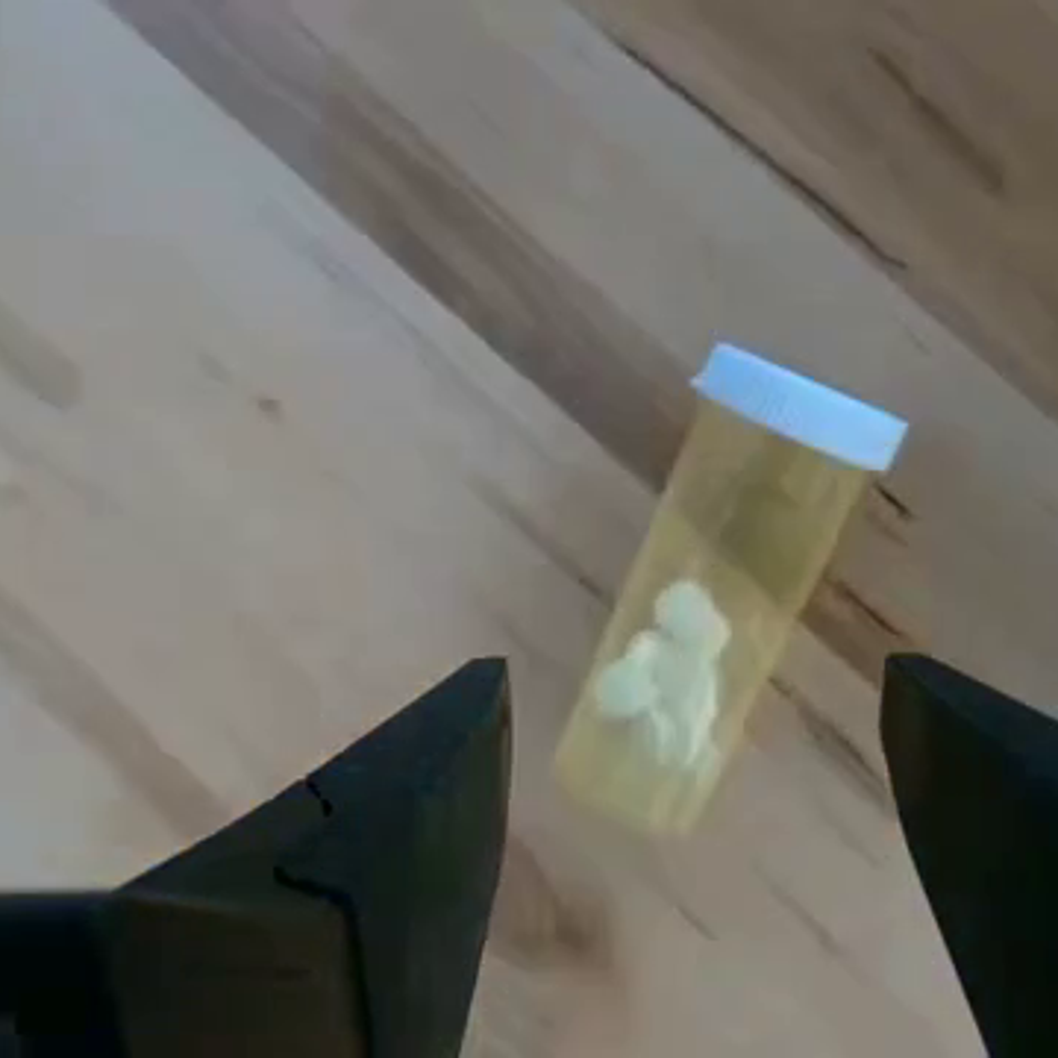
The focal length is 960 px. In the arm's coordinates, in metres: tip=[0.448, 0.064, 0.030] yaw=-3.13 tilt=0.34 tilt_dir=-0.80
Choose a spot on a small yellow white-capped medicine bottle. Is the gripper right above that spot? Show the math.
Small yellow white-capped medicine bottle: at (712, 601)
Where the gripper would land: (742, 635)
Offset right in the image ≈ -0.004 m
Offset up in the image ≈ 0.005 m
Image right, in the arm's axes = (cos(yaw), sin(yaw)) = (cos(-3.13), sin(-3.13)) = (-1.000, -0.012)
Image up, in the arm's axes = (-sin(yaw), cos(yaw)) = (0.012, -1.000)
Move = offset right * image right + offset up * image up = -0.004 * (-1.000, -0.012) + 0.005 * (0.012, -1.000) = (0.004, -0.005) m
Goal = tip + move = (0.448, 0.064) + (0.004, -0.005) = (0.452, 0.059) m
Length of the move = sqrt(0.004^2 + (-0.005)^2) = 0.006 m
Lined up (within 0.02 m)? 0.006 < 0.02, so yes
